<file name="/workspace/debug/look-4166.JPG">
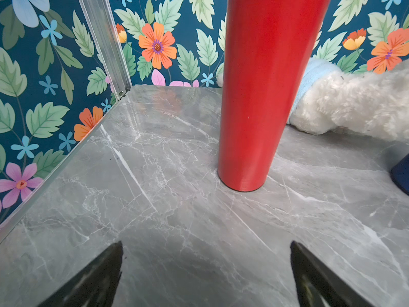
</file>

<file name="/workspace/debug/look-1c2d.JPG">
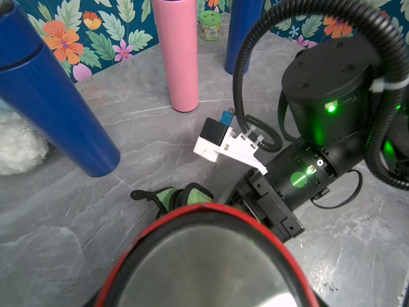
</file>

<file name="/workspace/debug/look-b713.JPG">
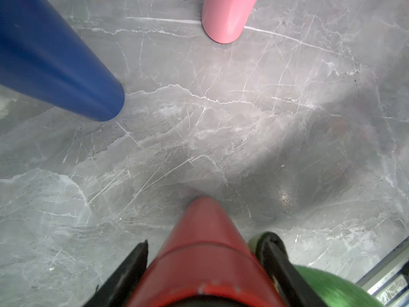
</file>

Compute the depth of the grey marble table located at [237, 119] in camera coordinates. 264 millimeters
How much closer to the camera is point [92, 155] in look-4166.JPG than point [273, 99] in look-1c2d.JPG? 152 millimeters
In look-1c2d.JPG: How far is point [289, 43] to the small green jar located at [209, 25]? 269 millimeters
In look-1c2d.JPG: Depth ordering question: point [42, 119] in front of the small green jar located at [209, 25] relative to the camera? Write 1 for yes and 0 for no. 1
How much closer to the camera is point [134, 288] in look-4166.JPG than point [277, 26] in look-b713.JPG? 125 millimeters
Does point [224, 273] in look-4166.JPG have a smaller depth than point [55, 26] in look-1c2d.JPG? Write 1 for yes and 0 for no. 1
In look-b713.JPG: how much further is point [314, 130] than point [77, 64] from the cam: 131 millimeters
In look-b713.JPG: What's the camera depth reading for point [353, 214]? 279 millimeters
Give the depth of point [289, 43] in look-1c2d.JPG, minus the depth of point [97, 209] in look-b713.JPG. 315 millimeters
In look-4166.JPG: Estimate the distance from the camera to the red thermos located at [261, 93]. 127 millimeters
